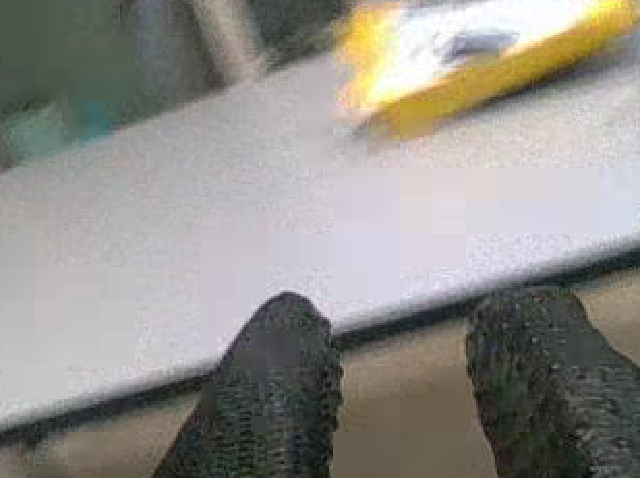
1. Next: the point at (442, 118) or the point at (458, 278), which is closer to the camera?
point at (458, 278)
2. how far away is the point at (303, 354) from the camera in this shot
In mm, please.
87
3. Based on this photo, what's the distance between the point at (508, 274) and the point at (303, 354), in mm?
266
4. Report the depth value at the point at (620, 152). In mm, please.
409
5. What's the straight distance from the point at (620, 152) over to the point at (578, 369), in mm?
361
